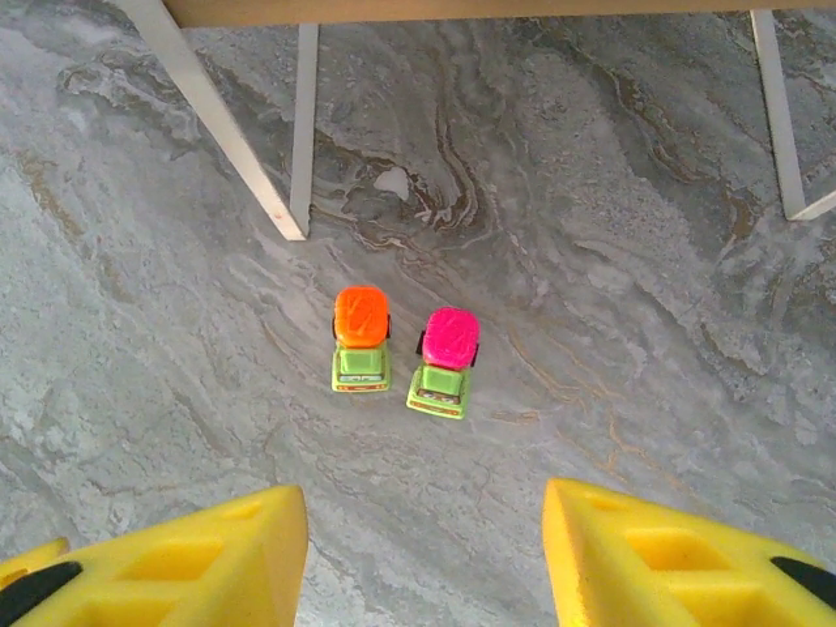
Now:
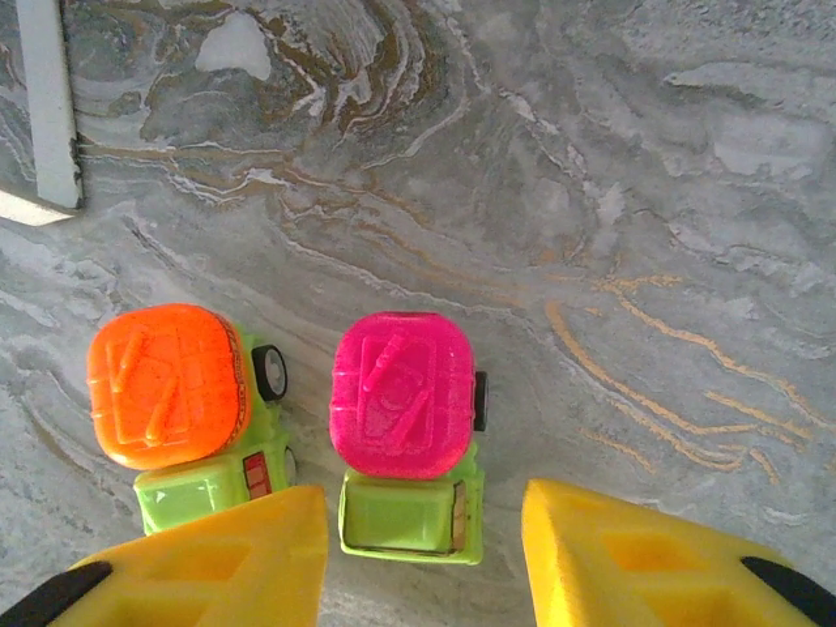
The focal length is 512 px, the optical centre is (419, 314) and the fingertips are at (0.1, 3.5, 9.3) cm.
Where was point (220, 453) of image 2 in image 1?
[376, 346]
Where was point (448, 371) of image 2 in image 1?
[470, 331]
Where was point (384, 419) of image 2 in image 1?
[445, 342]
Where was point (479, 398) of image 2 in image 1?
[476, 351]
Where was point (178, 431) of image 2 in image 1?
[370, 332]
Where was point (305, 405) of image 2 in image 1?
[396, 345]
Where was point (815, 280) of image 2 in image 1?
[616, 335]
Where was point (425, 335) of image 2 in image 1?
[465, 317]
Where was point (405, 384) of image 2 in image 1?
[455, 332]
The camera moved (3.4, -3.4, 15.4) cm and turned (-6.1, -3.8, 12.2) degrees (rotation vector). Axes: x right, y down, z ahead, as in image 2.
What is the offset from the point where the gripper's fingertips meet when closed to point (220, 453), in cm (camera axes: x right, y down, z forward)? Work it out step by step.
In image 1: (376, 346)
Lens distortion: small
Corrected for the turn = (376, 346) rotated by (6.1, 3.8, -12.2) degrees = (412, 297)
Parallax in x = 412 − 220 = 192 px
Pixels from centre = 412 − 419 = -7 px
Depth = (focal length × move right − pixels from centre × move ahead) / parallax = (512 × 3.4 − (-7) × 15.4) / 192 = (1740.8 − (-107.8)) / 192 = 1848.6 / 192 = 9.6 cm
Right of the camera = (x − centre x) × depth / focal length = (220 − 419) × 9.6 / 512 = -3.7 cm
Down from the camera = (y − centre y) × depth / focal length = (453 − 314) × 9.6 / 512 = 2.6 cm
From the fingertips = (right, down, depth) − fingertips = (-3.7, 2.6, 9.6) − (0.1, 3.5, 9.3) = (-3.8, -0.9, 0.3) cm
Between the fingers? maybe
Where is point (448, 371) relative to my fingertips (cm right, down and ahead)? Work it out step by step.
In image 1: (470, 331)
Lens distortion: small
Corrected for the turn = (470, 331) rotated by (6.1, 3.8, -12.2) degrees = (501, 262)
Parallax in y = 262 − 371 = -109 px
Pixels from centre = 262 − 314 = -52 px
Depth = (focal length × move down − pixels from centre × move ahead) / parallax = (512 × (-3.4) − (-52) × 15.4) / (-109) = (-1740.8 − (-800.8)) / (-109) = -940 / (-109) = 8.6 cm
Right of the camera = (x − centre x) × depth / focal length = (448 − 419) × 8.6 / 512 = 0.5 cm
Down from the camera = (y − centre y) × depth / focal length = (371 − 314) × 8.6 / 512 = 1.0 cm
From the fingertips = (right, down, depth) − fingertips = (0.5, 1.0, 8.6) − (0.1, 3.5, 9.3) = (0.4, -2.5, -0.7) cm
Between the fingers? no
